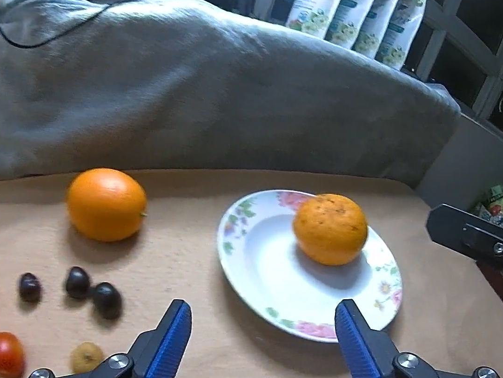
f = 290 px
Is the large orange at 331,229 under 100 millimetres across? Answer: yes
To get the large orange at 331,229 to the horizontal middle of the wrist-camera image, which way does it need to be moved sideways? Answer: left
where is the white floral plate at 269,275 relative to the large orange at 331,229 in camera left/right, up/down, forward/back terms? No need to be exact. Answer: 54 millimetres left, then 42 millimetres down, then 6 millimetres forward
